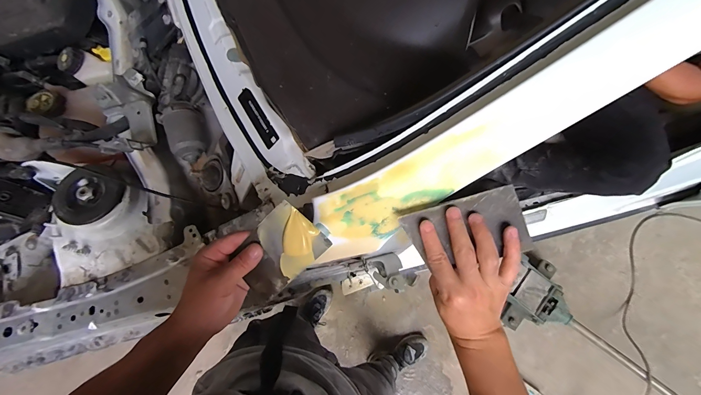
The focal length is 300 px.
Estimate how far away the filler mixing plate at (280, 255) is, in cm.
33.9
